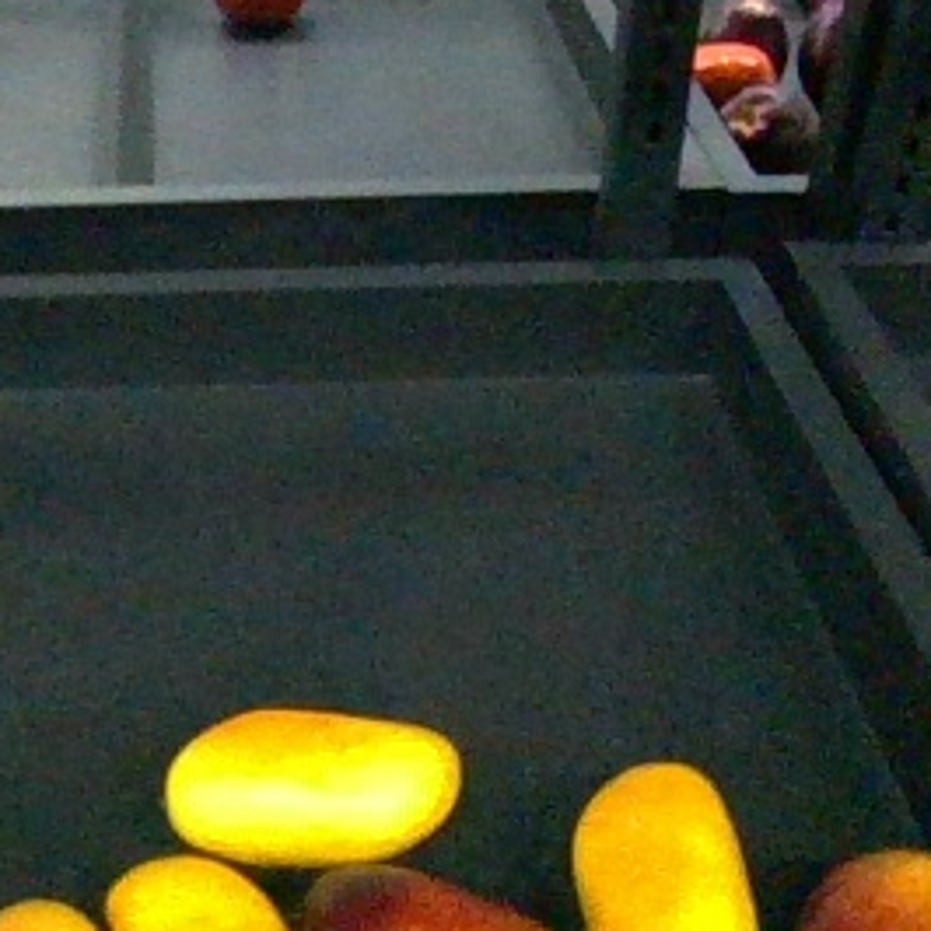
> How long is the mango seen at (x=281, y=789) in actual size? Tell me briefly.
around 12.3 cm
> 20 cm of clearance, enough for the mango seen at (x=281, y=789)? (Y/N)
Y
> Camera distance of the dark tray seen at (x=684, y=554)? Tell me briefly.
Depth: 76.7 cm.
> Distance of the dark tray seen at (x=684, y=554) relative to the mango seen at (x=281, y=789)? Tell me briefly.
About 30.0 cm apart.
